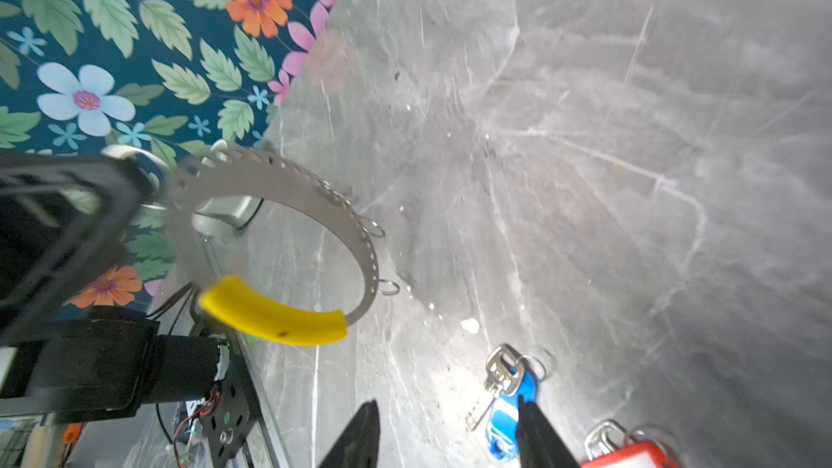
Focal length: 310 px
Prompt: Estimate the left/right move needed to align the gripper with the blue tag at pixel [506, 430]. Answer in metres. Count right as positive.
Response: 0.016

